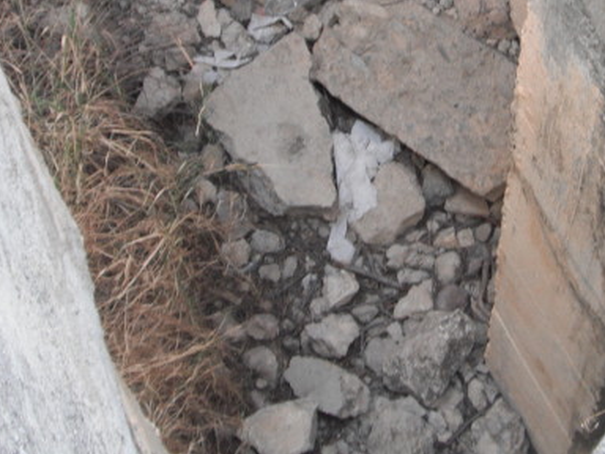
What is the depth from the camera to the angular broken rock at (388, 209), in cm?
357.2
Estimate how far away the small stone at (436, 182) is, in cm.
363.3
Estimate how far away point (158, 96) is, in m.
3.771
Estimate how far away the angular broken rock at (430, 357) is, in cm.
331.1
